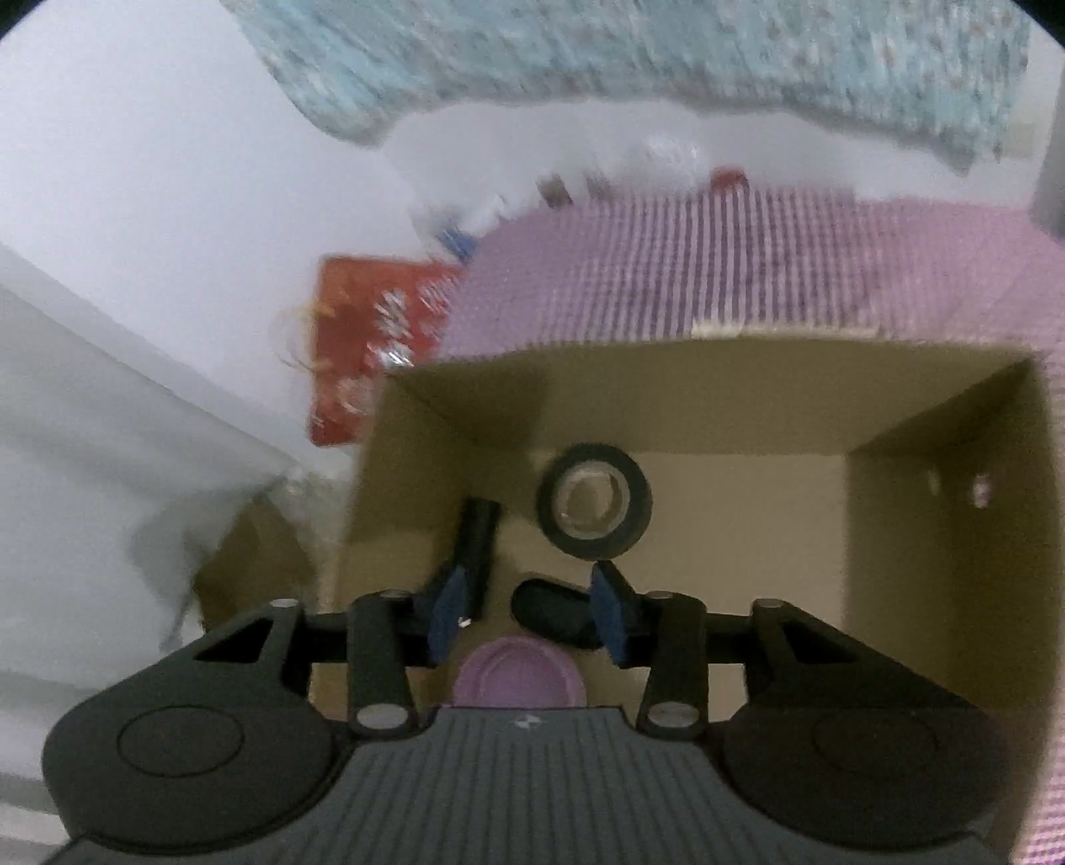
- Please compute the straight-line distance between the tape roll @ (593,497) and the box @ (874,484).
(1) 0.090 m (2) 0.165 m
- (2) 0.165 m
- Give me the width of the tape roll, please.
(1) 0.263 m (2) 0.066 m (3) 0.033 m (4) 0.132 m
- (2) 0.066 m
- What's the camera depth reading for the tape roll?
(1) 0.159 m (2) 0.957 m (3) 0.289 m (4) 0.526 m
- (3) 0.289 m
